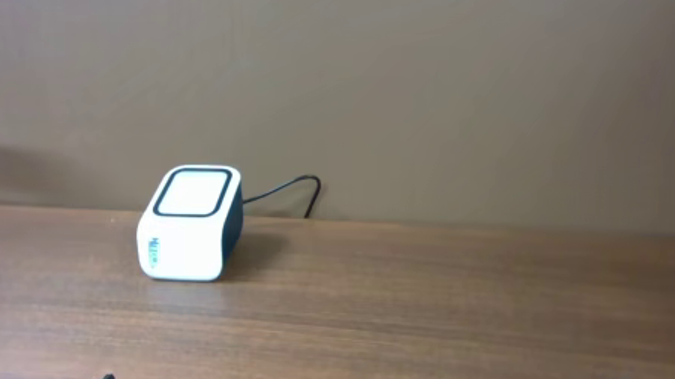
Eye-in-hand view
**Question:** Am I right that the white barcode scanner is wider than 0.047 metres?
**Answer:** yes

